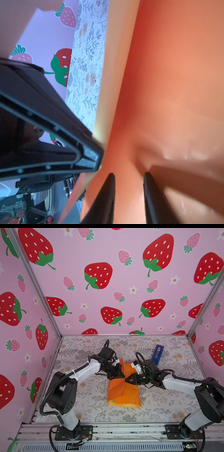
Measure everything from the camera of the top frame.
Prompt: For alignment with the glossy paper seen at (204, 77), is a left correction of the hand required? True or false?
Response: False

